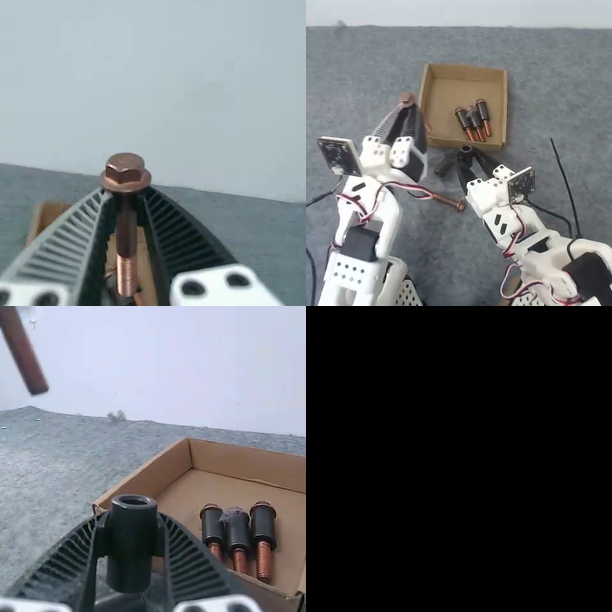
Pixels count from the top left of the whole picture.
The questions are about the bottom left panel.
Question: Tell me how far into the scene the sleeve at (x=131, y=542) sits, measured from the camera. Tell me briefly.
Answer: Looking through the camera, the sleeve at (x=131, y=542) is about 0.108 meters away.

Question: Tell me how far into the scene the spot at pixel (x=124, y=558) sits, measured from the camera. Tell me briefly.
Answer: Looking through the camera, the spot at pixel (x=124, y=558) is about 0.110 meters away.

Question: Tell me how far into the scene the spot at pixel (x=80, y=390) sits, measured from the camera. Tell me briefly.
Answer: Looking through the camera, the spot at pixel (x=80, y=390) is about 0.545 meters away.

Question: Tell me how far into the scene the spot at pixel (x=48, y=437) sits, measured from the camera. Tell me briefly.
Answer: Looking through the camera, the spot at pixel (x=48, y=437) is about 0.482 meters away.

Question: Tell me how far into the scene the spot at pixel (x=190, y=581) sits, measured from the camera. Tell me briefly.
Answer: Looking through the camera, the spot at pixel (x=190, y=581) is about 0.081 meters away.

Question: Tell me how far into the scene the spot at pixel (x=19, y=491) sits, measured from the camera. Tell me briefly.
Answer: Looking through the camera, the spot at pixel (x=19, y=491) is about 0.331 meters away.

